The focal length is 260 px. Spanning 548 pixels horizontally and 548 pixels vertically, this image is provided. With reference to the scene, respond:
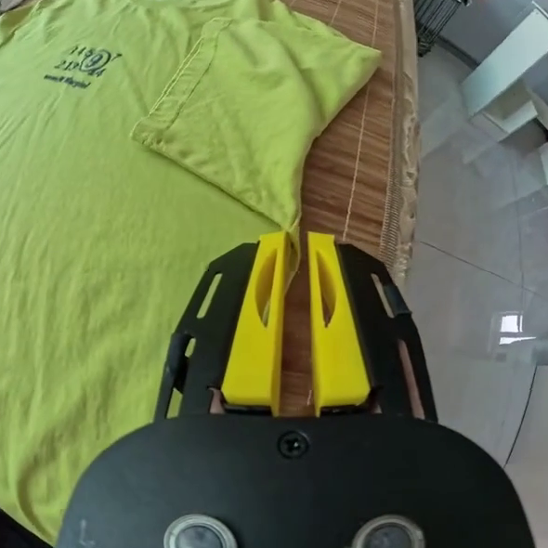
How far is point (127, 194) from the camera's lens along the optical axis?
0.182 meters

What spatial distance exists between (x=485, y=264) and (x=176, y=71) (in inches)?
49.85

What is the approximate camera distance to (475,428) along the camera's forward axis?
0.828m

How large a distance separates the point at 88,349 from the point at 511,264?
1522 millimetres

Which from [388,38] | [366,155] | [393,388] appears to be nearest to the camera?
[393,388]

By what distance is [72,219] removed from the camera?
0.560ft

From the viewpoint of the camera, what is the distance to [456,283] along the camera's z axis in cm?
87.6

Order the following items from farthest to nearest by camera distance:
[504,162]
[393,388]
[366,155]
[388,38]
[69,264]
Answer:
[504,162] → [388,38] → [366,155] → [69,264] → [393,388]

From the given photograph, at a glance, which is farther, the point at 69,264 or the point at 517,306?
the point at 517,306

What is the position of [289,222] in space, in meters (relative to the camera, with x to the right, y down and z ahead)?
(0.011, -0.037, 0.183)

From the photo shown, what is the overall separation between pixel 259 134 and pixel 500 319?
4.250 ft

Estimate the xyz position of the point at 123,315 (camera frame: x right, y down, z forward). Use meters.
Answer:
(-0.104, 0.029, 0.164)

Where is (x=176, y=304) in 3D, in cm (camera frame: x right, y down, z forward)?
(-6.6, 2.1, 17.2)

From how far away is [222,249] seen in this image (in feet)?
0.605

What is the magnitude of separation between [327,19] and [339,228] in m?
0.336

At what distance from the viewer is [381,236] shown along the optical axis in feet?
0.679

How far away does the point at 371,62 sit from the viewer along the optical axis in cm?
22.4

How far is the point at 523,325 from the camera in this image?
3.058ft

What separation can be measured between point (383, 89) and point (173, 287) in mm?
310

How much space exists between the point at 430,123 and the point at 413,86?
1033 mm

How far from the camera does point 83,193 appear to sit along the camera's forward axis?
17.6 cm

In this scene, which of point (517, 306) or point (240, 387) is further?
point (517, 306)

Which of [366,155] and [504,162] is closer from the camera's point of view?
[366,155]
